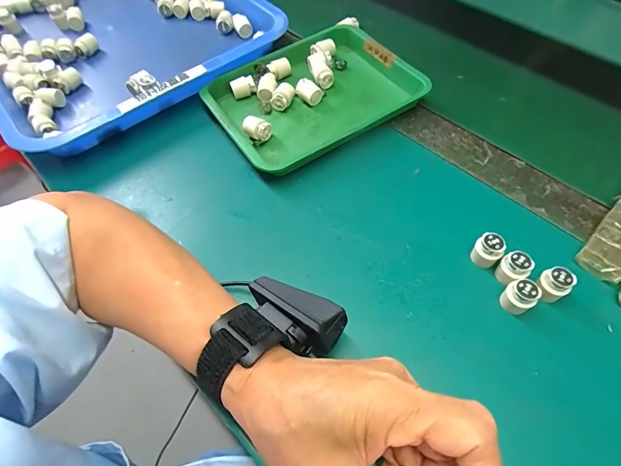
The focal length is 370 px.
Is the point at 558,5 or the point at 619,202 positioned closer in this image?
the point at 619,202

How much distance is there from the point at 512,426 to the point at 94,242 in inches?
11.87

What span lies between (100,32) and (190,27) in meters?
0.129

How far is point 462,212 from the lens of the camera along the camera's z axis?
33.9 cm

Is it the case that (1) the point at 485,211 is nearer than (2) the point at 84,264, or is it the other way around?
(2) the point at 84,264

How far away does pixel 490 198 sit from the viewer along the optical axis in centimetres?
34.5

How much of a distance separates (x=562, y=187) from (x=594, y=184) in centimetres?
6.1

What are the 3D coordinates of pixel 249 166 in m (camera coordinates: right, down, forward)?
(-0.064, -0.068, 0.382)

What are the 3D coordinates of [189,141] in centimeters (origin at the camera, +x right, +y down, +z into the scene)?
(-13.4, -10.1, 41.0)

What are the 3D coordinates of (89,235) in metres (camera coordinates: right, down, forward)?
(-0.148, 0.001, 0.246)

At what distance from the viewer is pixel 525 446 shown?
23.7 cm

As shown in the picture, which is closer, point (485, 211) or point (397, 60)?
point (485, 211)

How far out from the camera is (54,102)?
1.404 ft

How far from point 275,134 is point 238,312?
0.795ft

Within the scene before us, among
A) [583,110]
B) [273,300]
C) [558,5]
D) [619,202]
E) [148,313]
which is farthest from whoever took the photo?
[558,5]

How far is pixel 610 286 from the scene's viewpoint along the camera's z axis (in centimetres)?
29.3

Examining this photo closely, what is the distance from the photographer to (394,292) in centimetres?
30.0

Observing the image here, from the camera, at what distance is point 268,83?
16.59 inches

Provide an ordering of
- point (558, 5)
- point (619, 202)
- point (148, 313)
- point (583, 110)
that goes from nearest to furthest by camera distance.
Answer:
point (148, 313) → point (619, 202) → point (583, 110) → point (558, 5)

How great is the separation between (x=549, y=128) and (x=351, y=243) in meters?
0.275

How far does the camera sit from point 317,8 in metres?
0.589

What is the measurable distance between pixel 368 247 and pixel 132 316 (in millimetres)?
192

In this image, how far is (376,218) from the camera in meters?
0.339
